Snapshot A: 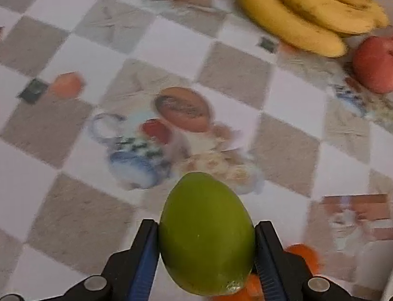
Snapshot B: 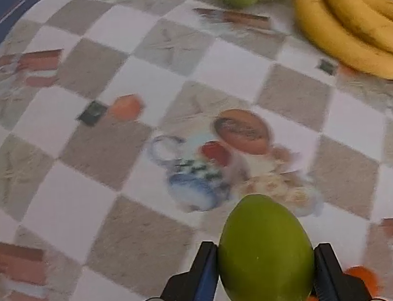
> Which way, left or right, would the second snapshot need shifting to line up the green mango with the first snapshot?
Left.
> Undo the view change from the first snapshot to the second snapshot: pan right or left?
Right.
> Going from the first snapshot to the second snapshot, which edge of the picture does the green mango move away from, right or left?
Left.
